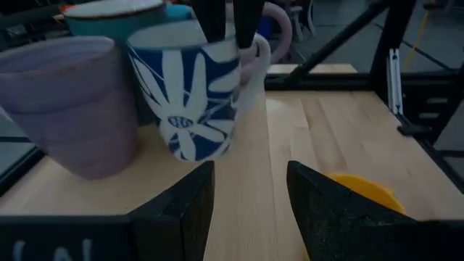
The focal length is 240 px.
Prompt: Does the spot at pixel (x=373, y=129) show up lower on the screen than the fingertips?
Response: no

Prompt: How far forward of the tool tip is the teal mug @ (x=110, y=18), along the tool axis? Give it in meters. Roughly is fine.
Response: 0.12

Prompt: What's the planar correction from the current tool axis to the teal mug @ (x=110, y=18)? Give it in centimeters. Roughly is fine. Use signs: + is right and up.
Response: (-11, 8)

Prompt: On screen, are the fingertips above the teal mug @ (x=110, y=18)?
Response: no

